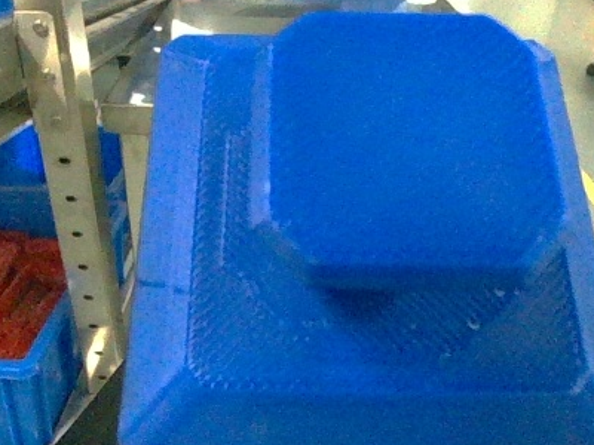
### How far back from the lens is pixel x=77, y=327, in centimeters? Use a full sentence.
Relative to the camera, pixel x=77, y=327 sits at a depth of 78cm.

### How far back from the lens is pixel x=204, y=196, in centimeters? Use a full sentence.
Relative to the camera, pixel x=204, y=196 sits at a depth of 6cm.

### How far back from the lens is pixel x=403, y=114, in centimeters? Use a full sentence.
Relative to the camera, pixel x=403, y=114 sits at a depth of 6cm.

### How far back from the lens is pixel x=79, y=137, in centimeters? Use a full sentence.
Relative to the camera, pixel x=79, y=137 sits at a depth of 63cm.

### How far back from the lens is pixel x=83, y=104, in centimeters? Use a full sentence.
Relative to the camera, pixel x=83, y=104 sits at a depth of 63cm.

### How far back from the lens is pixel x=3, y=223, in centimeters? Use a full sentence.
Relative to the camera, pixel x=3, y=223 sits at a depth of 112cm.

